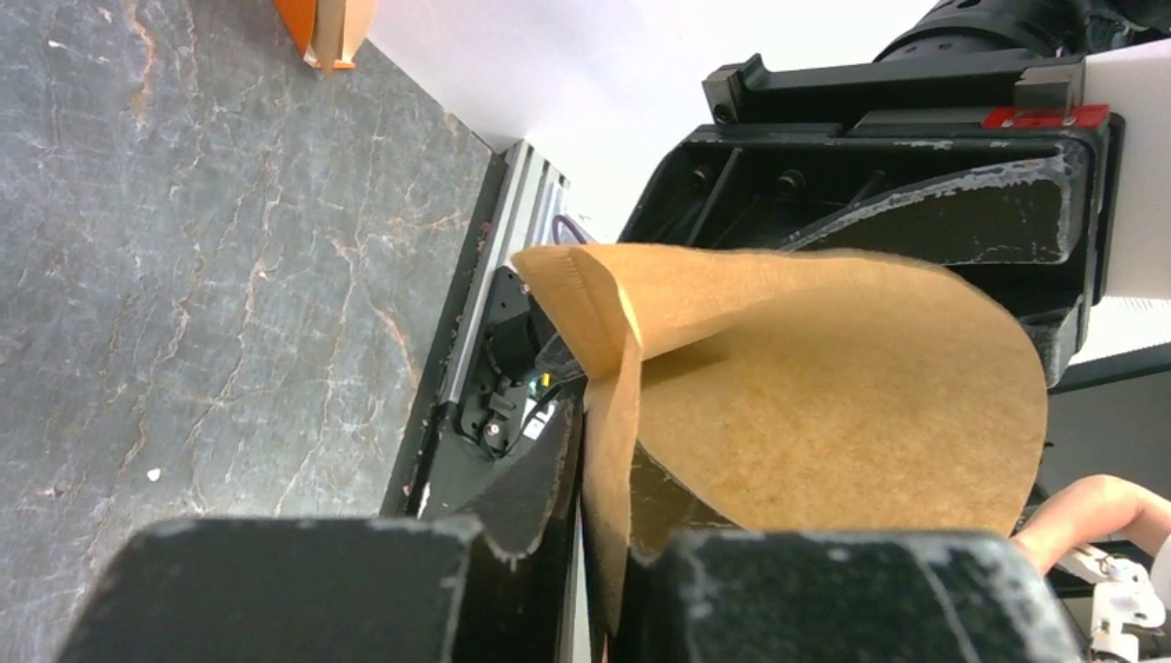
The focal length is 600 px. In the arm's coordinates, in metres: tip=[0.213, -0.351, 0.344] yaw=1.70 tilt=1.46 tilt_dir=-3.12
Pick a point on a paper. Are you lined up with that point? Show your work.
Paper: at (829, 401)
Where the gripper would land if lowered straight down: (587, 407)
Error right in the picture ≈ 0.026 m
Error up in the picture ≈ -0.005 m
Picture right, in the arm's axes = (cos(yaw), sin(yaw)) = (cos(1.70), sin(1.70)) = (-0.129, 0.992)
Picture up, in the arm's axes = (-sin(yaw), cos(yaw)) = (-0.992, -0.129)
Move = error right × picture right + error up × picture up = 0.026 × (-0.129, 0.992) + (-0.005) × (-0.992, -0.129) = (0.002, 0.026) m
New position = tip + move = (0.213, -0.351) + (0.002, 0.026) = (0.215, -0.325) m
Distance to move = √(0.002² + 0.026²) = 0.026 m
Lined up (within 0.02 m)? 0.026 ≥ 0.02, so no
